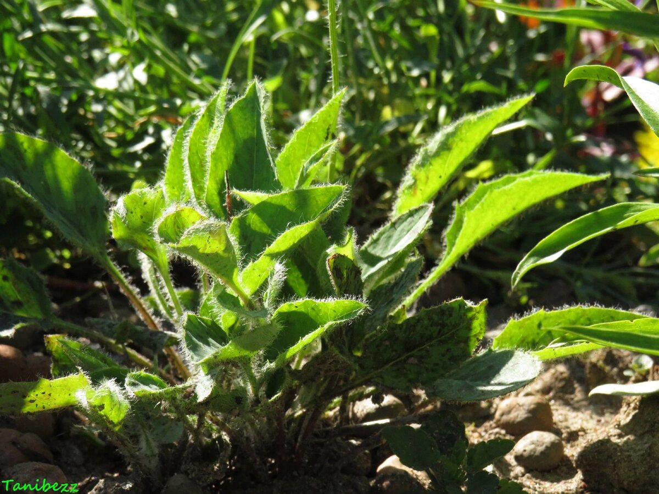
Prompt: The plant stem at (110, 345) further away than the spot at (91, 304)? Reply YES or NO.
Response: NO

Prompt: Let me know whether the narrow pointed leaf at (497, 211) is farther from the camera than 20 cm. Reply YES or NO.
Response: YES

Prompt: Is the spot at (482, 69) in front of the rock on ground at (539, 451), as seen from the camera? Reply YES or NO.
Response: NO

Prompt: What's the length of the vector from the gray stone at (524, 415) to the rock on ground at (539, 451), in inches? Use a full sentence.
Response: A straight line from the gray stone at (524, 415) to the rock on ground at (539, 451) would be 0.9 in long.

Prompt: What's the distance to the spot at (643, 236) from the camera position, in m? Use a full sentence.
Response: The spot at (643, 236) lies at roughly 0.626 m from the camera.

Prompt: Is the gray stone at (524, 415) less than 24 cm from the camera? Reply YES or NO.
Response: NO

